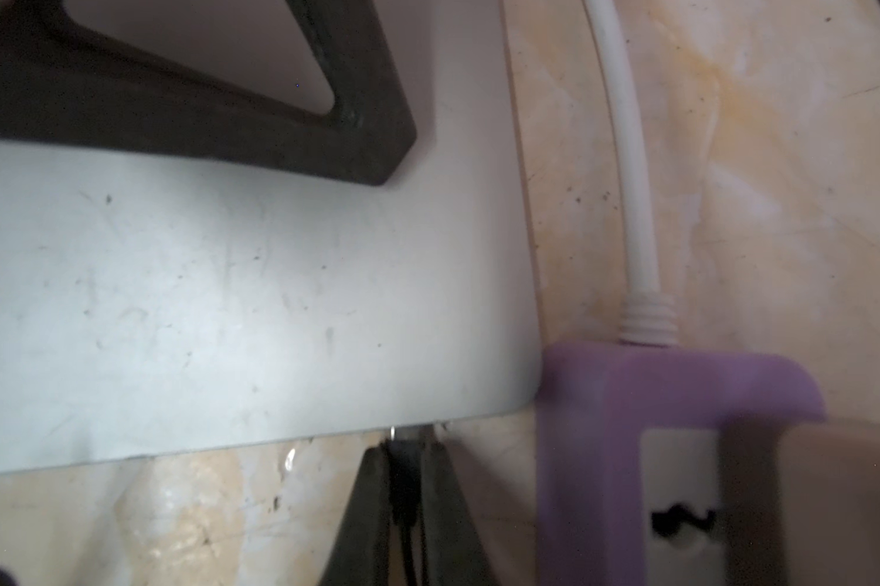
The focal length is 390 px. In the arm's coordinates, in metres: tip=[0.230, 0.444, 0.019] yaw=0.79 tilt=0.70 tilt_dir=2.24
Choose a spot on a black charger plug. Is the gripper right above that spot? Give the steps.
Black charger plug: at (404, 451)
Where the gripper would land: (403, 482)
Gap right in the image: about 0.001 m
Gap up in the image: about 0.006 m
Image right, in the arm's axes = (cos(yaw), sin(yaw)) = (cos(0.79), sin(0.79)) = (0.704, 0.710)
Image up, in the arm's axes = (-sin(yaw), cos(yaw)) = (-0.710, 0.704)
Move = gap right * image right + gap up * image up = 0.001 * (0.704, 0.710) + 0.006 * (-0.710, 0.704) = (-0.004, 0.005) m
Target = tip + move = (0.230, 0.444) + (-0.004, 0.005) = (0.226, 0.449) m
Length of the move = sqrt((-0.004)^2 + 0.005^2) = 0.006 m
Lined up (within 0.02 m)? 0.006 < 0.02, so yes
